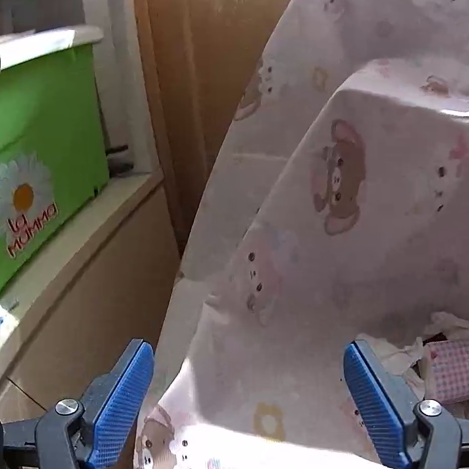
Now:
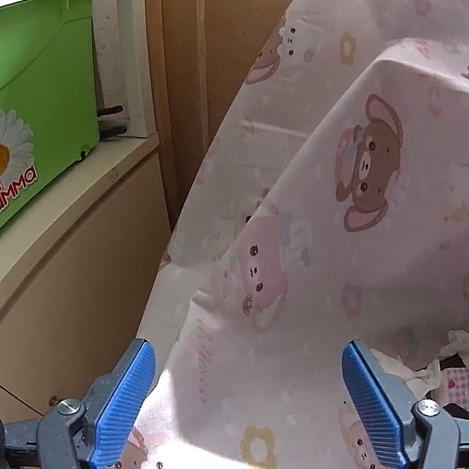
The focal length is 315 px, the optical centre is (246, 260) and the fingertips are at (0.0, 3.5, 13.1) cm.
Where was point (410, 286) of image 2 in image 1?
[390, 276]
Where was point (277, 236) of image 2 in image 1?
[270, 245]
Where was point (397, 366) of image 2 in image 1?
[382, 345]
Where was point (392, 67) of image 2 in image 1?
[349, 95]
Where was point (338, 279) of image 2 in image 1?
[326, 276]
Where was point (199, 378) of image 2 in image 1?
[215, 365]
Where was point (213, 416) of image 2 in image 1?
[228, 397]
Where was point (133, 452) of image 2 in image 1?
[162, 432]
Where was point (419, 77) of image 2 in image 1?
[372, 100]
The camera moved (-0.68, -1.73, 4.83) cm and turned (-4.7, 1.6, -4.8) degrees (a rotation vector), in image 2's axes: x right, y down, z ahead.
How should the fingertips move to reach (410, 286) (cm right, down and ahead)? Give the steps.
In image 1: (390, 276)
Lens distortion: too large to triangulate
Depth: about 23.0 cm
Right of the camera: about 13.3 cm
Down from the camera: about 2.1 cm
Offset = (right, down, depth) - fingertips = (13.3, 2.1, 23.0) - (0.0, 3.5, 13.1) = (13.3, -1.4, 9.9) cm
Between the fingers? no
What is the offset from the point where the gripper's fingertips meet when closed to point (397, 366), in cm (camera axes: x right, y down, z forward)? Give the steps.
In image 1: (382, 345)
Lens distortion: too large to triangulate
Depth: about 19.8 cm
Right of the camera: about 10.8 cm
Down from the camera: about 7.6 cm
Offset = (right, down, depth) - fingertips = (10.8, 7.6, 19.8) - (0.0, 3.5, 13.1) = (10.8, 4.1, 6.7) cm
Between the fingers? no
